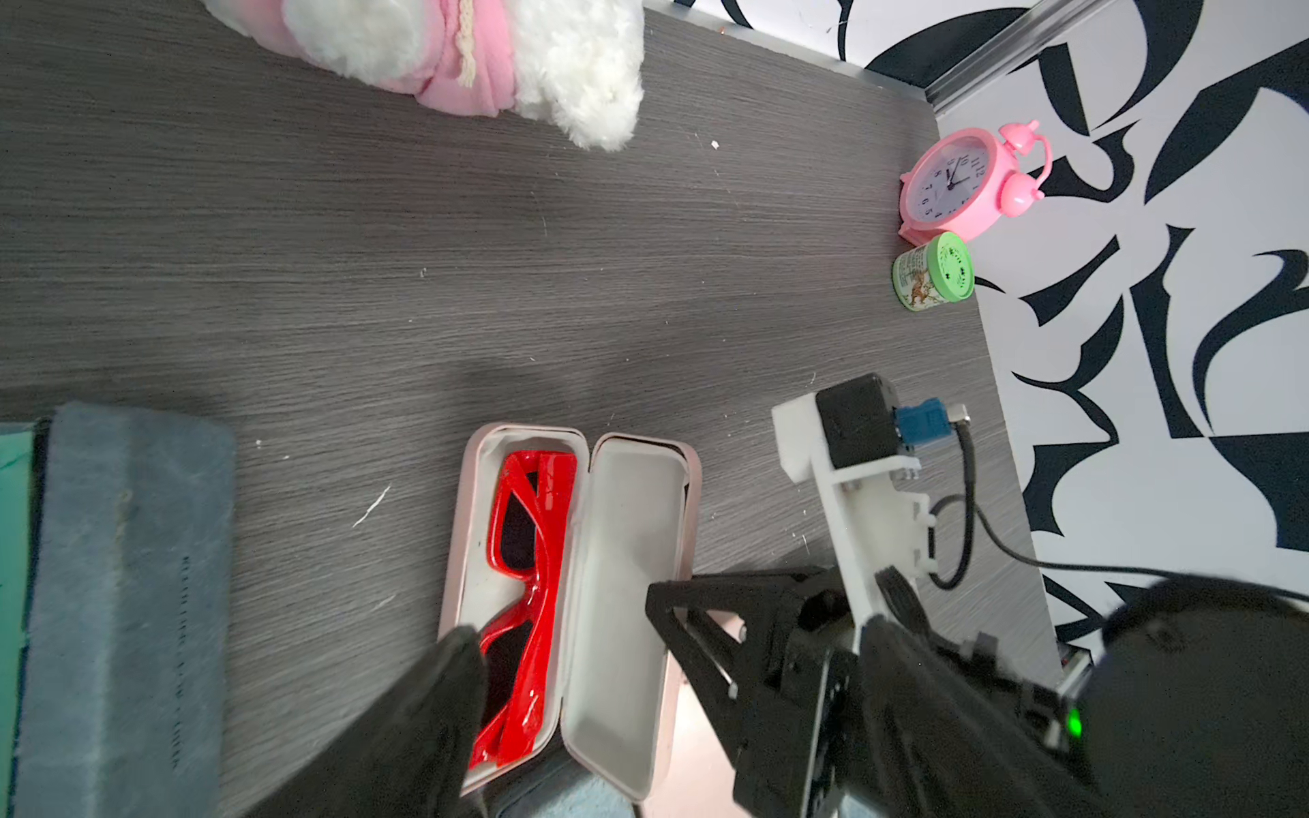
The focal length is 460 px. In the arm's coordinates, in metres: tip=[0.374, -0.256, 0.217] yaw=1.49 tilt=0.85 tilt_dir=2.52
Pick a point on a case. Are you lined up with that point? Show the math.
Case: at (611, 535)
Where the gripper would land if lowered vertically: (505, 569)
Offset right in the image: about 0.052 m
Offset up in the image: about 0.014 m
Image right, in the arm's axes = (cos(yaw), sin(yaw)) = (cos(1.49), sin(1.49)) = (0.081, 0.997)
Image up, in the arm's axes = (-sin(yaw), cos(yaw)) = (-0.997, 0.081)
Move = offset right * image right + offset up * image up = 0.052 * (0.081, 0.997) + 0.014 * (-0.997, 0.081) = (-0.010, 0.053) m
New position = tip + move = (0.374, -0.256) + (-0.010, 0.053) = (0.364, -0.203) m
Distance to move = sqrt((-0.010)^2 + 0.053^2) = 0.054 m
Lined up (within 0.02 m)? 0.054 >= 0.02, so no
